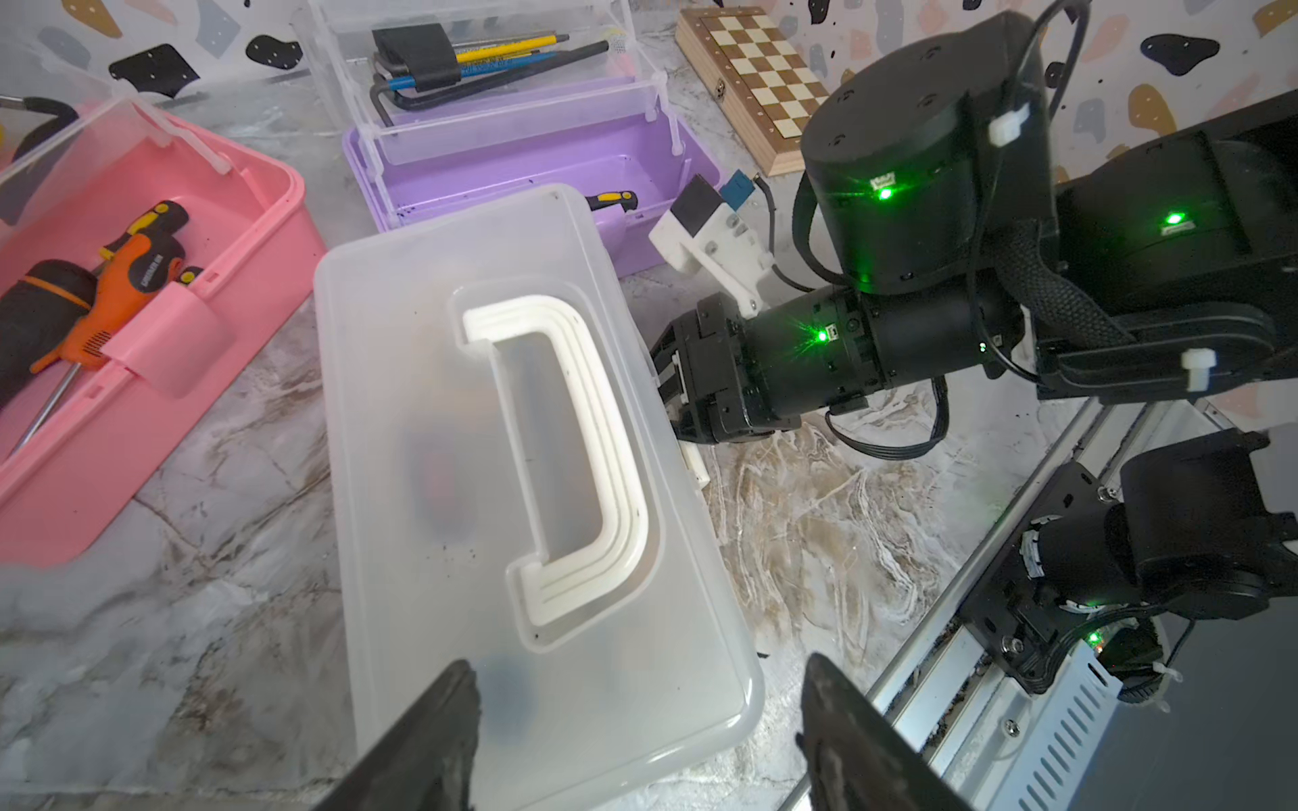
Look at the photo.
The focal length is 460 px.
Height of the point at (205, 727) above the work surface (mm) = 0
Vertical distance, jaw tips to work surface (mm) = 217
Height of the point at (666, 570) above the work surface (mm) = 154
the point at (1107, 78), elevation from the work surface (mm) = 141
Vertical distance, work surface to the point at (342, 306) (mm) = 136
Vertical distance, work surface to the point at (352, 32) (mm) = 102
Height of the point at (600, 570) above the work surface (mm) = 156
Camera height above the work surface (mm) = 323
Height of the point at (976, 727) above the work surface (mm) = 0
